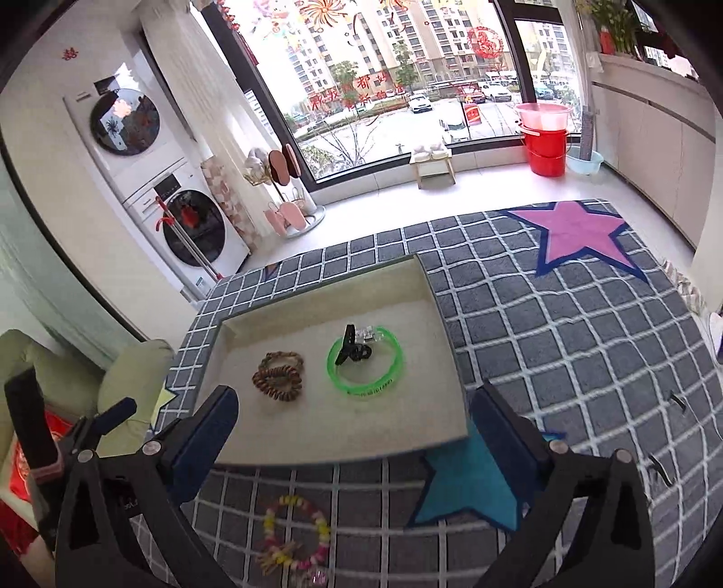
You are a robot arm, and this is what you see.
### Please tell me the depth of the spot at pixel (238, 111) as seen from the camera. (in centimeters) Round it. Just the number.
142

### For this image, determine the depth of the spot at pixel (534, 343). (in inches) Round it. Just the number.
8

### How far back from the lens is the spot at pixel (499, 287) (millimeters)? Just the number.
272

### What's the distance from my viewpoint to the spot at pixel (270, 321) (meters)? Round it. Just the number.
0.36

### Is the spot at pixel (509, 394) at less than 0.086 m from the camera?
no

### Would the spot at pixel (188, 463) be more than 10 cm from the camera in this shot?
no

